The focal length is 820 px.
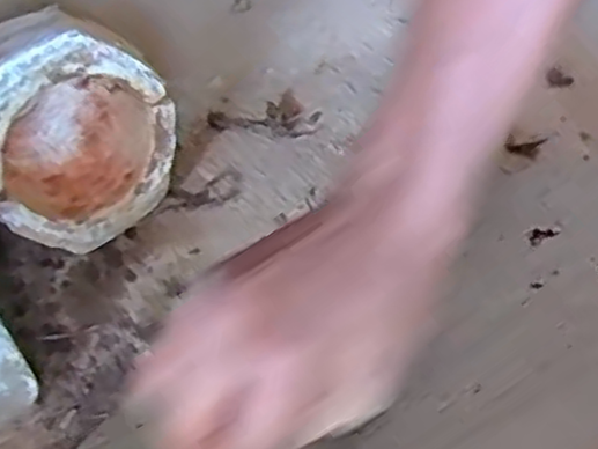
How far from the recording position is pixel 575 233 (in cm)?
48.1

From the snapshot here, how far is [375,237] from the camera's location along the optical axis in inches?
12.53

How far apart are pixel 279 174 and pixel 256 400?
56.6 cm

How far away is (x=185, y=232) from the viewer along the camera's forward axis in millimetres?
825

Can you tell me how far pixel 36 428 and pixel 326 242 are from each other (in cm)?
47.2

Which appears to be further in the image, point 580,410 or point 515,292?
point 515,292

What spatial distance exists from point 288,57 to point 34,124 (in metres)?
0.310

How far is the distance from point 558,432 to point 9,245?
2.002ft

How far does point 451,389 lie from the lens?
0.423m

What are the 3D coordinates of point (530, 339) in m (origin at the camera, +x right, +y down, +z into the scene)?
(0.124, 0.062, 0.439)

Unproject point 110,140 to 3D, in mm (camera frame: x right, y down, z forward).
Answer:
(-202, -90, 875)

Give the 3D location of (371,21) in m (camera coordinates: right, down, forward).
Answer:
(0.092, -0.256, 1.023)

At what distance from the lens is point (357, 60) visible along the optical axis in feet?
3.196

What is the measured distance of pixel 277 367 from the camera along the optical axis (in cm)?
29.9

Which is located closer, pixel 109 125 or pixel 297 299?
pixel 297 299

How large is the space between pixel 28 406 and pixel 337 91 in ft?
1.574

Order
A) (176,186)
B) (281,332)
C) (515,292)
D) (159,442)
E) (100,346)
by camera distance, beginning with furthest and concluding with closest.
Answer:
(176,186) > (100,346) > (515,292) > (159,442) > (281,332)

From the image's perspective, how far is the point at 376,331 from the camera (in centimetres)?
31.0

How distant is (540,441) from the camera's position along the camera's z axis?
40.0 cm

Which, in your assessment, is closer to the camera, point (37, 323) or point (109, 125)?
point (37, 323)

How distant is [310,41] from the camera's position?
100.7cm

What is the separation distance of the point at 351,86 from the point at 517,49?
63.7 centimetres

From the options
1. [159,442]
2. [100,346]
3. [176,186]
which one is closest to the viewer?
[159,442]
